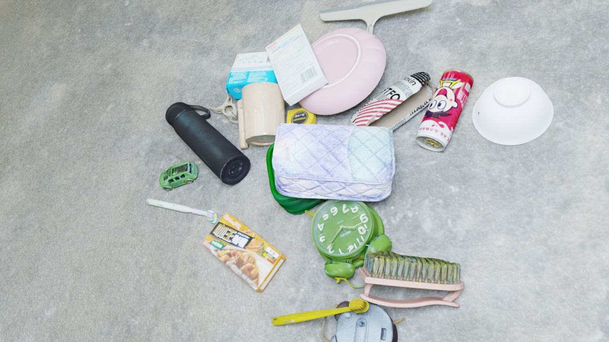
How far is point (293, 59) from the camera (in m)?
0.814
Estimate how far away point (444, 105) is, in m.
0.700
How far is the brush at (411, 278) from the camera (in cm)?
61.5
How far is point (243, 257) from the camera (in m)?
0.767
